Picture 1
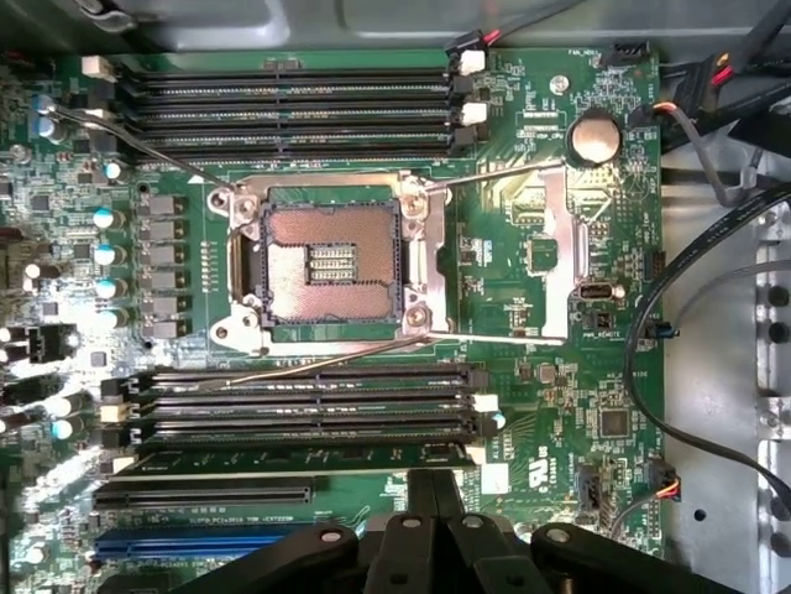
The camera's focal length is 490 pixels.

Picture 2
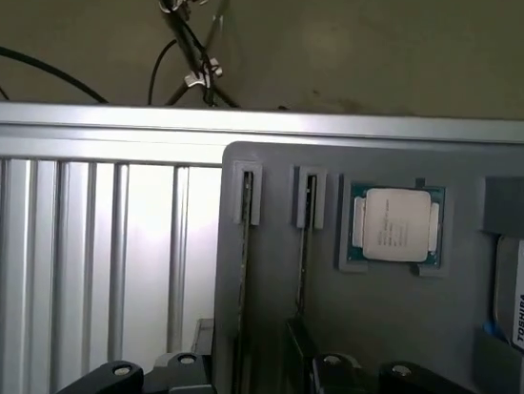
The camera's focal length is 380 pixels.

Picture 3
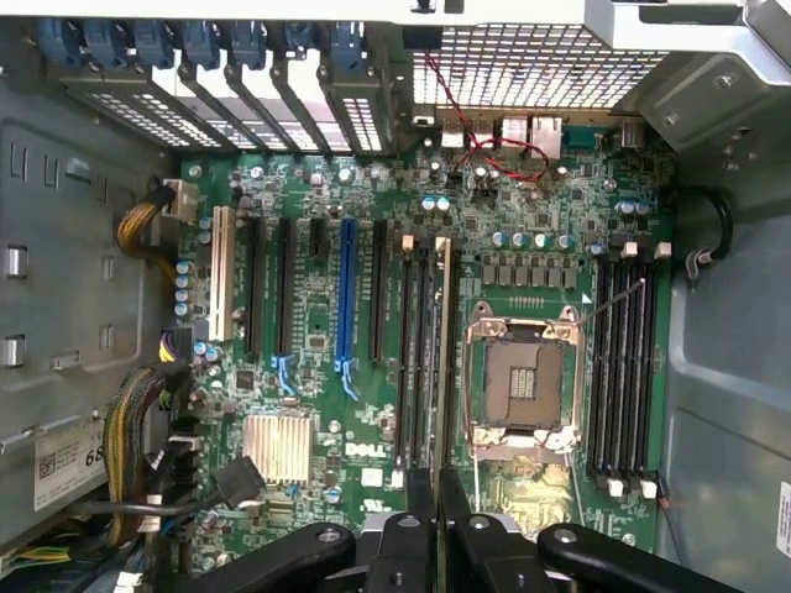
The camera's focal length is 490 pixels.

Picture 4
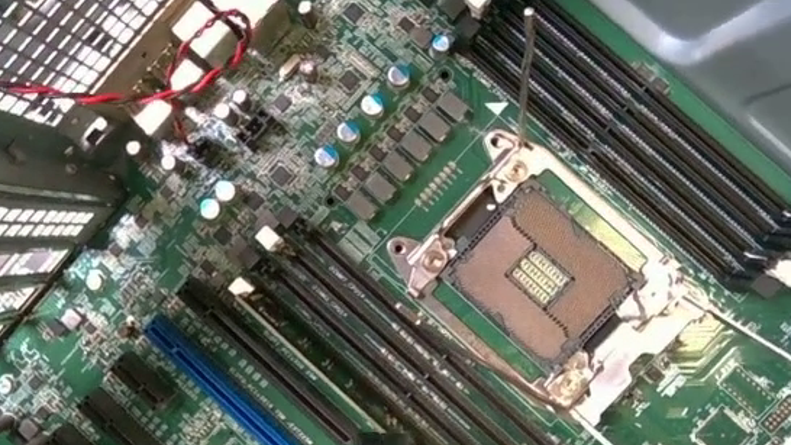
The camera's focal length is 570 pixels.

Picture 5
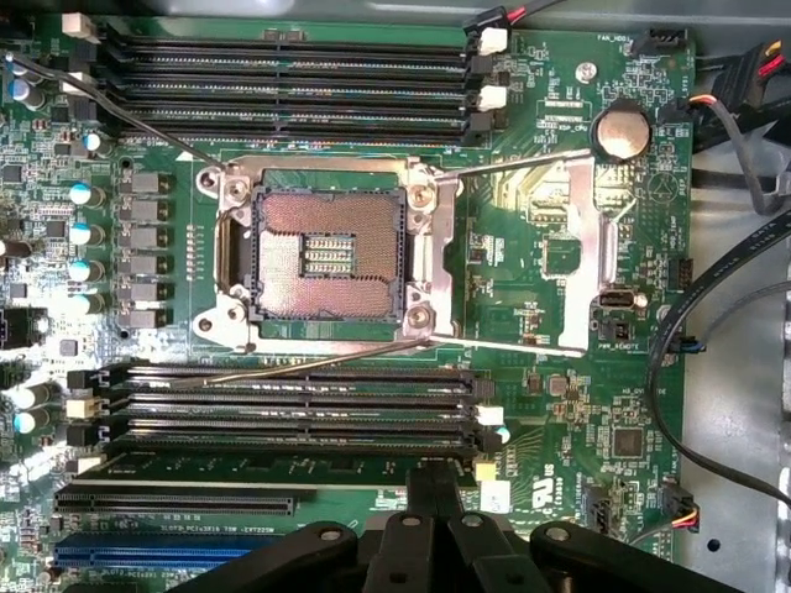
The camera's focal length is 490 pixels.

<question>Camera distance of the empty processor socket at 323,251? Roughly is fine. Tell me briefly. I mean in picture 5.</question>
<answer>Roughly 19 cm.</answer>
